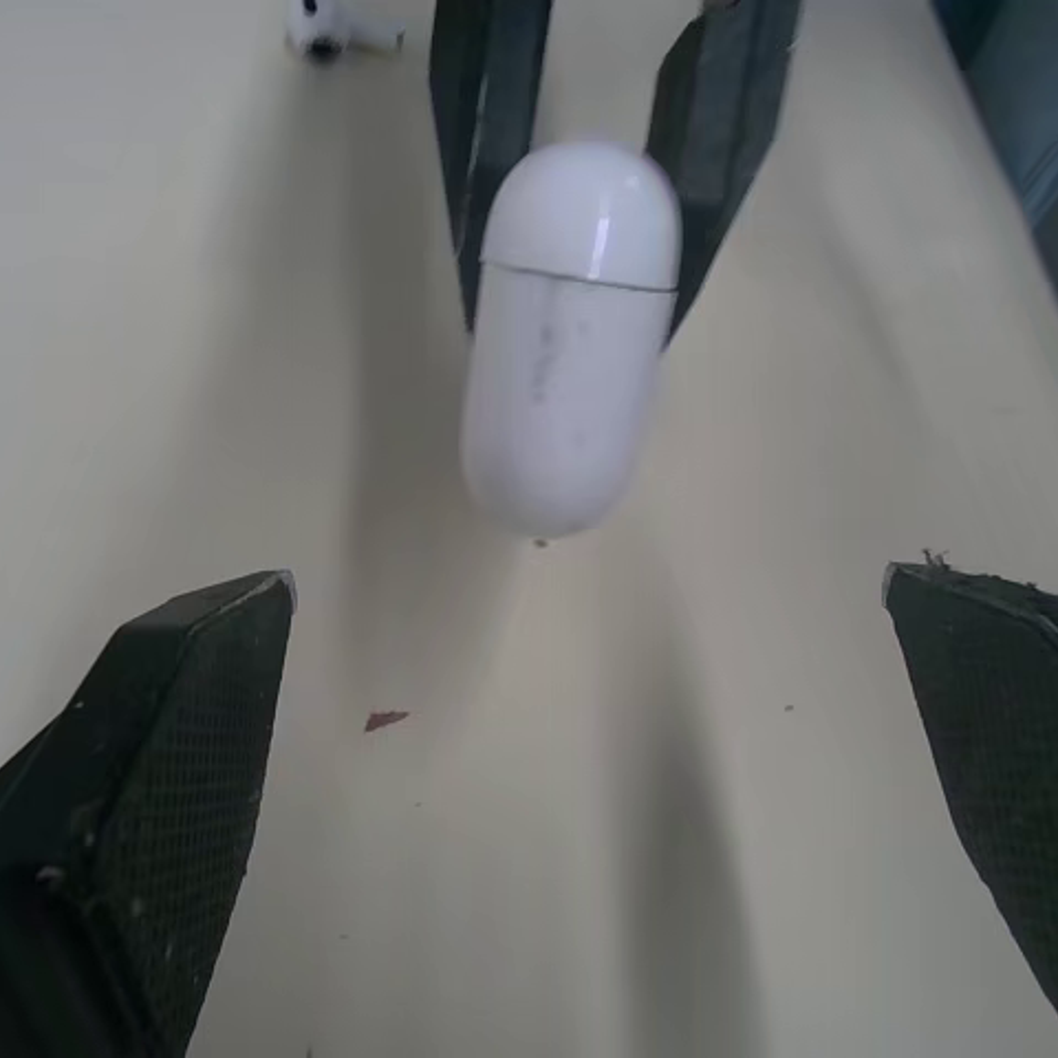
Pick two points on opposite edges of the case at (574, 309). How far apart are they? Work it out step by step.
Actual size ≈ 4.3 cm
Edges: (546, 536), (595, 142)
Apparent size = √((595 - 546)² + (536 - 142)²) = 397 px
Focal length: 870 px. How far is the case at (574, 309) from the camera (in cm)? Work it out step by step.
Distance from the camera = focal length × actual size / apparent size = 870 × 4.3 / 397 = 9.4 cm
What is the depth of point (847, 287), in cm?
21.8
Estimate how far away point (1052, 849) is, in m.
0.070
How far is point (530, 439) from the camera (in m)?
0.089
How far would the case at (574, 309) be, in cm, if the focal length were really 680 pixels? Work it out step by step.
Distance from the camera = focal length × actual size / apparent size = 680 × 4.3 / 397 = 7.4 cm
